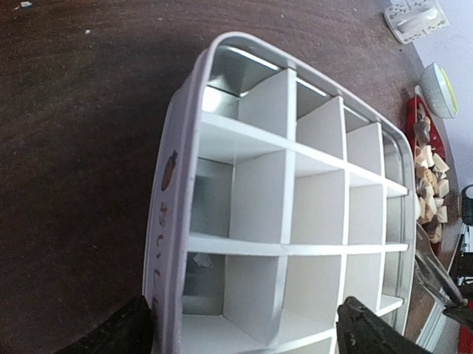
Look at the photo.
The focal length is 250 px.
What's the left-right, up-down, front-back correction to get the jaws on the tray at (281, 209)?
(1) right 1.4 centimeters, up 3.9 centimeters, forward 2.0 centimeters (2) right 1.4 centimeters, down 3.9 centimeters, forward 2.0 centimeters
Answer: 1
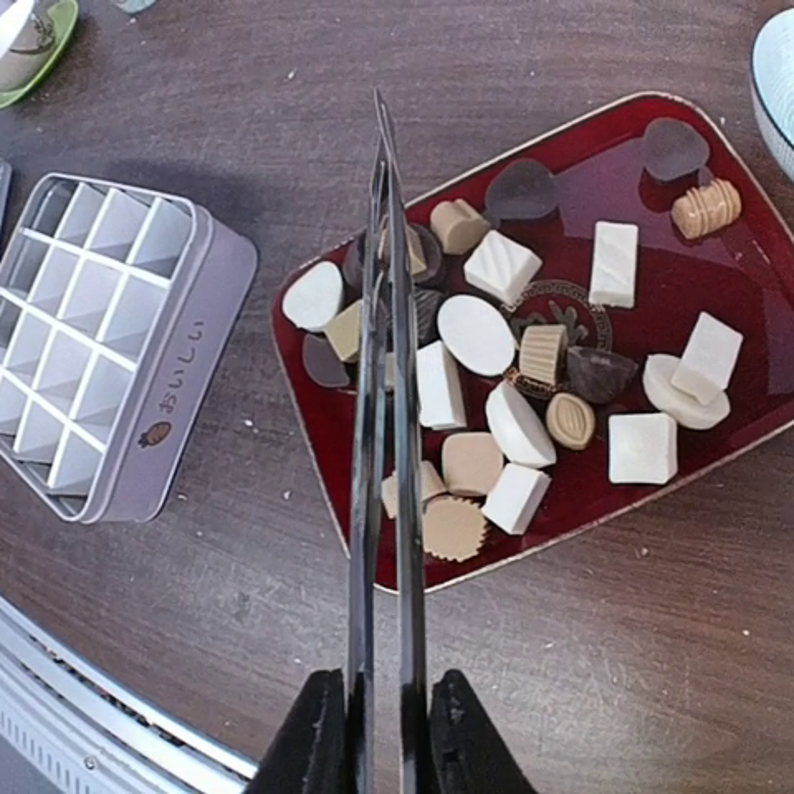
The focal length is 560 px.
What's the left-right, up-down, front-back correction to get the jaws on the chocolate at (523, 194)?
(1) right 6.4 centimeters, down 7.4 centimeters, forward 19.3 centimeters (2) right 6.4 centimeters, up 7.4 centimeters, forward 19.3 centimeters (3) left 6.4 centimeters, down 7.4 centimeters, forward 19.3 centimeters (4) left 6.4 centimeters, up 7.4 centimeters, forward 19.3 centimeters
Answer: 2
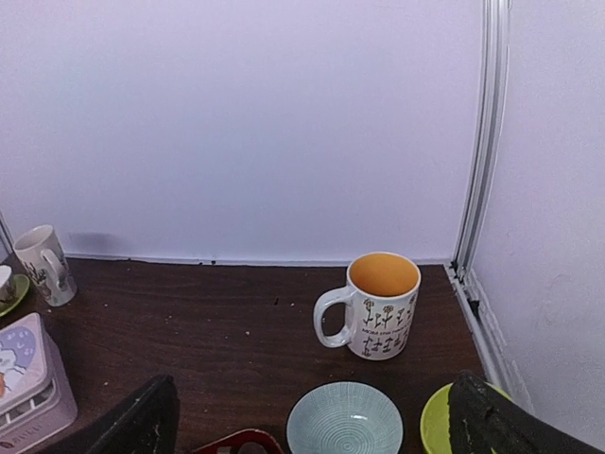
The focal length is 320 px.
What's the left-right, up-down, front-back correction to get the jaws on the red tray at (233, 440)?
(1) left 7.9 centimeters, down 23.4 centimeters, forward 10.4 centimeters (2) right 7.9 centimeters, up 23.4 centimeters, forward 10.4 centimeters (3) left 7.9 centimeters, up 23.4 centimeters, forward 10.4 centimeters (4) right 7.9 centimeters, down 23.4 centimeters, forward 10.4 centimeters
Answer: 1
